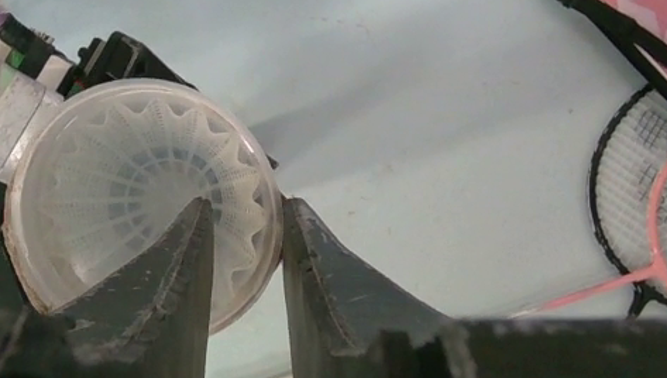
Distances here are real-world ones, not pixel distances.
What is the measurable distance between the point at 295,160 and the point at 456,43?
19.4 cm

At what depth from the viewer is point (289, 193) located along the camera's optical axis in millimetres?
547

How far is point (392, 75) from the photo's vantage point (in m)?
0.578

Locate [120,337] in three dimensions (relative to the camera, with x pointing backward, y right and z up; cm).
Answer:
(-6.9, -2.4, -1.7)

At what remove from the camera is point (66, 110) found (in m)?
0.151

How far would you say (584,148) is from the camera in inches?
23.78

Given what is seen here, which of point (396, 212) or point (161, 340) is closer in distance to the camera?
point (161, 340)

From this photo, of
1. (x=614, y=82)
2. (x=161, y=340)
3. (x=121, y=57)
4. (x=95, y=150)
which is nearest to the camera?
(x=161, y=340)

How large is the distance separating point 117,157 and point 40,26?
1.462 ft

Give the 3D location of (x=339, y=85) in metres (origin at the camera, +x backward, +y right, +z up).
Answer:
(-0.567, 0.004, 0.097)

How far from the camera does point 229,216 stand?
0.524 ft

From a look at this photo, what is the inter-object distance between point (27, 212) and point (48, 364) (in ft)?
0.396

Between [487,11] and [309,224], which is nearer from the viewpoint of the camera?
[309,224]

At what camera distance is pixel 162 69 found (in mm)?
293

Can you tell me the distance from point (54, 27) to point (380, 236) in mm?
354

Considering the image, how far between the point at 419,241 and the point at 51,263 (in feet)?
1.443

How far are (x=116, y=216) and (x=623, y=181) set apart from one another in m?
0.550

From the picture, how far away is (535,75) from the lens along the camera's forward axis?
605 mm

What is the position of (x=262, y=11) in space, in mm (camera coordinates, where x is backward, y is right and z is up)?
(-561, -67, 168)

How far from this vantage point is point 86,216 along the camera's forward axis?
155 millimetres

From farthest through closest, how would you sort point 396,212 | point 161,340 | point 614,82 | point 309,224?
1. point 614,82
2. point 396,212
3. point 309,224
4. point 161,340

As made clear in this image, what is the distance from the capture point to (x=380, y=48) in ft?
1.899

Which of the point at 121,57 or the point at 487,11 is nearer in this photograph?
the point at 121,57
